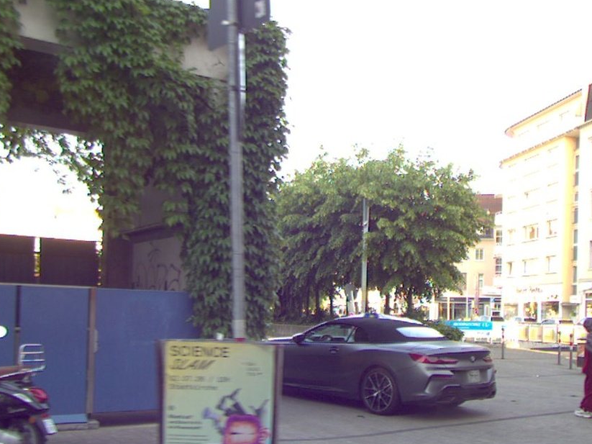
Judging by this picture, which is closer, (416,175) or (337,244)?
(416,175)

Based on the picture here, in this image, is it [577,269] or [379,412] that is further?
[577,269]

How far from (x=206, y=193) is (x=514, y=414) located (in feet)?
17.9

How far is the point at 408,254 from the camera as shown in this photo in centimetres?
2387

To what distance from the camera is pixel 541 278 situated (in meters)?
65.5

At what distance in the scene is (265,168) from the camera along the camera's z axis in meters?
9.53

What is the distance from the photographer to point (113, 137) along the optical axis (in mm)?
8213

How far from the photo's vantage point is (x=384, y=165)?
83.7 feet

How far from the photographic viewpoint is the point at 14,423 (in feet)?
19.7

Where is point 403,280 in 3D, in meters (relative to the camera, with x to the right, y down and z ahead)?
(3.73, 1.97, 24.87)

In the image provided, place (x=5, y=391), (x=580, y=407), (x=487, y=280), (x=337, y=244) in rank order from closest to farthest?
(x=5, y=391) → (x=580, y=407) → (x=337, y=244) → (x=487, y=280)

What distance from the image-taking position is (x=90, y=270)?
39.2 feet

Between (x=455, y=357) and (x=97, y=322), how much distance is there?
16.7 ft

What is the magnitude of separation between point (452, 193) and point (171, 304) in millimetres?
16942

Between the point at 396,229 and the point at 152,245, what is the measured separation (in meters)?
14.1

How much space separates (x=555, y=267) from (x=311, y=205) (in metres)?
42.3

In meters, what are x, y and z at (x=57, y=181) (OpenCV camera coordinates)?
(-6.17, -1.00, 18.35)

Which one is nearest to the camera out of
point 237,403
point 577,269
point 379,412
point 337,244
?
point 237,403

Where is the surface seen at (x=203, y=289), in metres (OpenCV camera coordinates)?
(-1.15, 0.80, 8.72)

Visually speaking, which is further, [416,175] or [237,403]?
[416,175]

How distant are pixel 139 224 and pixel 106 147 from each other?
2.93 metres

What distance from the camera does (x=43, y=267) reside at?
11.5 m

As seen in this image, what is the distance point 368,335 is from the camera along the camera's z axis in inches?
422
